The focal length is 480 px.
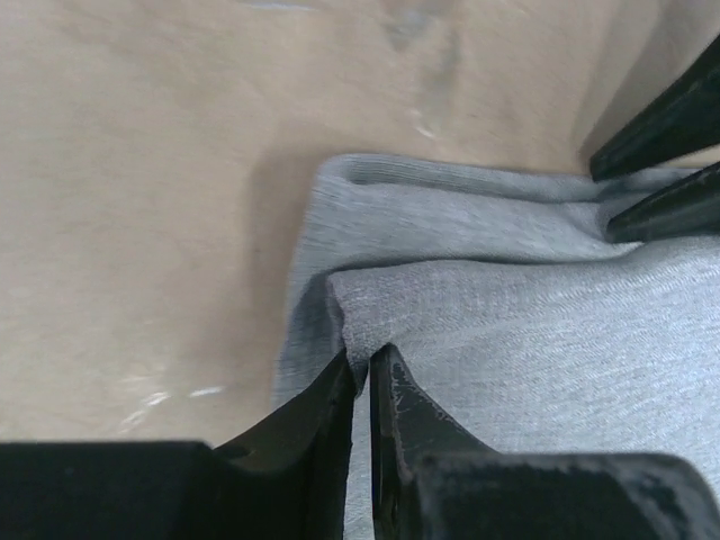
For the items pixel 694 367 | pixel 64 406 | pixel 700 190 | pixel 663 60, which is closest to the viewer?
pixel 700 190

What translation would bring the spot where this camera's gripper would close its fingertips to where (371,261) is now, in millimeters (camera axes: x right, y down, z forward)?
(1, -29, 6)

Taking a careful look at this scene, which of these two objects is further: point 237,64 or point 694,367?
point 694,367

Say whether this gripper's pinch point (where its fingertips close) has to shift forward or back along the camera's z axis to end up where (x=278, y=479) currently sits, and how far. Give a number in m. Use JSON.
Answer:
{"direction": "back", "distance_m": 0.098}

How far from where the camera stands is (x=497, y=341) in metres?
0.170

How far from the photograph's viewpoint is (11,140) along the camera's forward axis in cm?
12.5

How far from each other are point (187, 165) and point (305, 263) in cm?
4.3

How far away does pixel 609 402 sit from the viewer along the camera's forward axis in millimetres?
190

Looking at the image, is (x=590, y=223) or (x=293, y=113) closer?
(x=293, y=113)

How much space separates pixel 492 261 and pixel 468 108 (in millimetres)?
51

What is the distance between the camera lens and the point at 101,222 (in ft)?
0.440

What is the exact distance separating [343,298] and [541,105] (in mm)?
93

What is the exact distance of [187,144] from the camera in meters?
0.135

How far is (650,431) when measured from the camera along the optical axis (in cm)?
19.9

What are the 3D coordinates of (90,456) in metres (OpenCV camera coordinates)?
(-0.019, 0.013, 0.035)

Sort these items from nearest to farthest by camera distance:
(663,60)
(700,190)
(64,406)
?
1. (700,190)
2. (64,406)
3. (663,60)

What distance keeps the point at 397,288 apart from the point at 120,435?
9.4cm

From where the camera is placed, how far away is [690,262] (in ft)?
0.581

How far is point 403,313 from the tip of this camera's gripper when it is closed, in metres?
0.017

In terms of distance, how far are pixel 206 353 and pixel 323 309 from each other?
37 millimetres

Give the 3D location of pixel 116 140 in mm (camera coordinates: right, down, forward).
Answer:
(-63, -34, 131)

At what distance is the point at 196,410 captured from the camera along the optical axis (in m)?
0.153

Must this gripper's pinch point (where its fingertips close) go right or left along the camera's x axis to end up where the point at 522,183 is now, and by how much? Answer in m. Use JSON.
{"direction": "right", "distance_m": 0.052}

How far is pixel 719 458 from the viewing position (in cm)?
21.4

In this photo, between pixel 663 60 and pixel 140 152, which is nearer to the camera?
pixel 140 152

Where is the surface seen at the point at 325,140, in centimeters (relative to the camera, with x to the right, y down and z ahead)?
(-1.0, -3.8, 14.4)

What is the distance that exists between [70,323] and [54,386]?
0.019 meters
